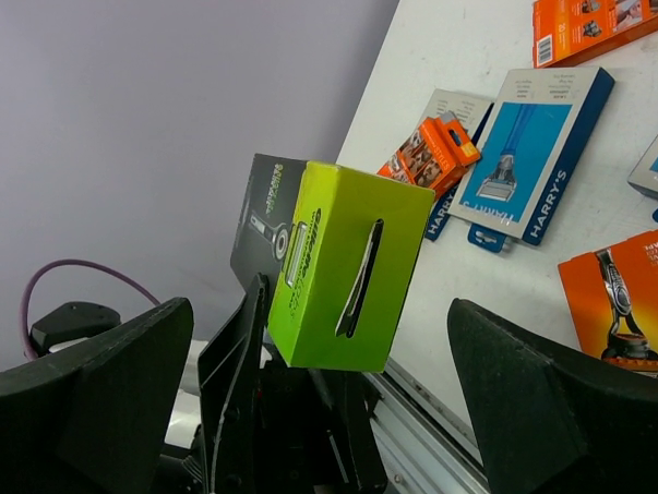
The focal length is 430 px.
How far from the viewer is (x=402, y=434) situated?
1.829 feet

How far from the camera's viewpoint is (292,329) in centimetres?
20.4

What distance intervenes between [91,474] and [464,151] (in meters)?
0.52

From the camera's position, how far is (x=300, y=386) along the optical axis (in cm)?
30.1

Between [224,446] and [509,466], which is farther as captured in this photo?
[224,446]

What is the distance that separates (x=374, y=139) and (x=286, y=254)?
570 millimetres

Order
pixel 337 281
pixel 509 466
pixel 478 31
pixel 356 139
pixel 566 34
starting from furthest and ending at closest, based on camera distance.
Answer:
1. pixel 356 139
2. pixel 478 31
3. pixel 566 34
4. pixel 337 281
5. pixel 509 466

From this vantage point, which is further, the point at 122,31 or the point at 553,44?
the point at 122,31

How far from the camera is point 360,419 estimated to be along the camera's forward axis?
0.863 ft

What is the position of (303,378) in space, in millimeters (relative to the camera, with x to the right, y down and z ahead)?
(-18, 94, 308)

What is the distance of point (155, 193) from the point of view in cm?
74.3

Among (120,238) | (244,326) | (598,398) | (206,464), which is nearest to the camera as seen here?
(598,398)

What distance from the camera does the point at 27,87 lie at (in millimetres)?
607

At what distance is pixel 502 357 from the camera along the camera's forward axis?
10.2cm

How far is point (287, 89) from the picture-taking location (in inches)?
31.36

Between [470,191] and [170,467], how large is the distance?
422 millimetres

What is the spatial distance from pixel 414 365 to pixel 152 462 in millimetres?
493

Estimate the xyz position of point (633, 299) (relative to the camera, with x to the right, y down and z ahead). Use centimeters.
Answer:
(25.8, 4.4, 36.6)

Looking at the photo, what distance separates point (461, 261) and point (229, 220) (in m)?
0.46

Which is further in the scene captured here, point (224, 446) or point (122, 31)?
point (122, 31)

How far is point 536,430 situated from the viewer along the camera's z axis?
86 millimetres

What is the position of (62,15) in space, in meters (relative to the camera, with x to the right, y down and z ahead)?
(-0.382, -0.332, 0.600)

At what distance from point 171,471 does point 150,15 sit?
2.136ft
